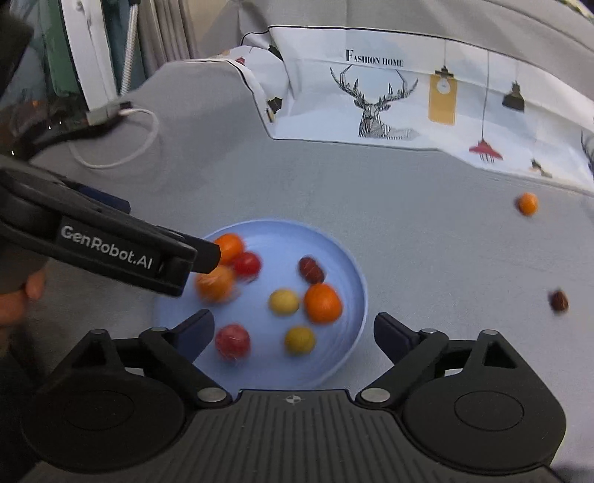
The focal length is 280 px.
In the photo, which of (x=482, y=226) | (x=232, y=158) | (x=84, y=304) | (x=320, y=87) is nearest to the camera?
(x=84, y=304)

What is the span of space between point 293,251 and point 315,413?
0.254 m

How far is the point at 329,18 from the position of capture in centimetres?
45.0

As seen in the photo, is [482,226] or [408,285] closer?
[408,285]

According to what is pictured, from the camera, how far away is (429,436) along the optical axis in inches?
1.60

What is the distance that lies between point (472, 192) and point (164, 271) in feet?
1.428

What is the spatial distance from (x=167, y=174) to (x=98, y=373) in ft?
1.000

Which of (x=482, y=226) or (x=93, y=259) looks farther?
(x=482, y=226)

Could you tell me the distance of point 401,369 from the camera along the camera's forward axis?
68 millimetres

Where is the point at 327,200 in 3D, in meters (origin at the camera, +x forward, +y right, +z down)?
(0.376, 0.044, -0.067)

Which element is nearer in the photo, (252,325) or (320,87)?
(252,325)

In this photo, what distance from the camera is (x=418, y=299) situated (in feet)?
0.858

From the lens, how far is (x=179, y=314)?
0.824 ft

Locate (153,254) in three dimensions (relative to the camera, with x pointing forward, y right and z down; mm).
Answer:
(105, -58, 2)

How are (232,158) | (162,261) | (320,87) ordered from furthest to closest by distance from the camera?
(320,87)
(232,158)
(162,261)

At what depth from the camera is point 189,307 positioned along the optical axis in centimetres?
25.9

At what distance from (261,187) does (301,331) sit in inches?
9.53

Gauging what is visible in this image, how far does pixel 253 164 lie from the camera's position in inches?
17.20

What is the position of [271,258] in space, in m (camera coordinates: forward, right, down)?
(0.301, -0.026, 0.010)

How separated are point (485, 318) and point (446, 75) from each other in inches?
19.25

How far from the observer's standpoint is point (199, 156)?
0.361m

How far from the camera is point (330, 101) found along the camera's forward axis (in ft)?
1.751

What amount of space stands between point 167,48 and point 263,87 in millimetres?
487
